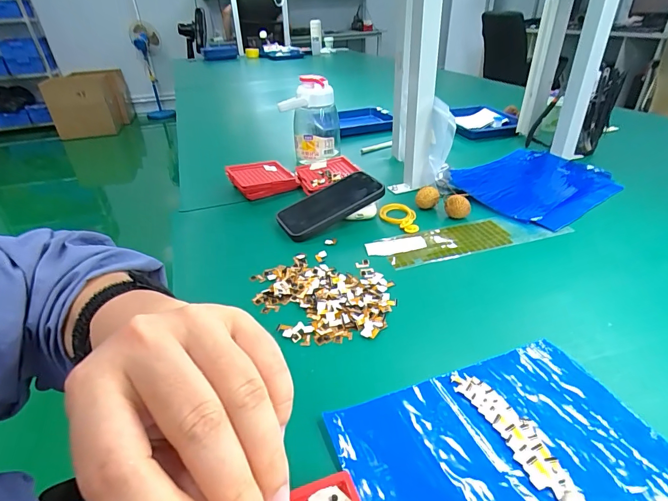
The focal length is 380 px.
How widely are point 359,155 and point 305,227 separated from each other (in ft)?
1.073

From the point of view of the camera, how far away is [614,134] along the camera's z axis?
0.863 metres

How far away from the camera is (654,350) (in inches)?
14.28

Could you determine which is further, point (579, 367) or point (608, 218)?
point (608, 218)

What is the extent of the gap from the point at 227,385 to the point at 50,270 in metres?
0.202

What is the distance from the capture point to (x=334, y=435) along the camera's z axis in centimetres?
28.7

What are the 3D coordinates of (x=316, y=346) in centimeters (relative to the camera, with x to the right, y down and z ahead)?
(-1.7, 9.4, 37.1)

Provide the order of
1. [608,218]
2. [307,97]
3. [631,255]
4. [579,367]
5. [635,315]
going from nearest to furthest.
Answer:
[579,367] → [635,315] → [631,255] → [608,218] → [307,97]

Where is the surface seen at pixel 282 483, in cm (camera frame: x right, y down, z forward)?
(-1.8, 8.1, 13.2)

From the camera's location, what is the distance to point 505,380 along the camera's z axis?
0.332m

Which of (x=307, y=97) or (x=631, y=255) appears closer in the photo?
(x=631, y=255)

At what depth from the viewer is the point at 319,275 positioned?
45.8 cm

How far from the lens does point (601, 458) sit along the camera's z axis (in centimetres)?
27.2

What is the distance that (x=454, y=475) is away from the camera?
0.268m

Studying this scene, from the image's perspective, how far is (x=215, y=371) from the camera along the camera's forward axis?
134 mm

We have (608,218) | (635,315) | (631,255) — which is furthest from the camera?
(608,218)

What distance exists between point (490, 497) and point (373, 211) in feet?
1.304

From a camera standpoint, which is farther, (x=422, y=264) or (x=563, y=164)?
(x=563, y=164)

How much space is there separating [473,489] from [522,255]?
322mm

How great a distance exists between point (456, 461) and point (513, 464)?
0.040 metres

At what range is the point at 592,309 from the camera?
1.369ft

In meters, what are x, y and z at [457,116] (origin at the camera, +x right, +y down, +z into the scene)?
(0.342, -0.371, 1.049)
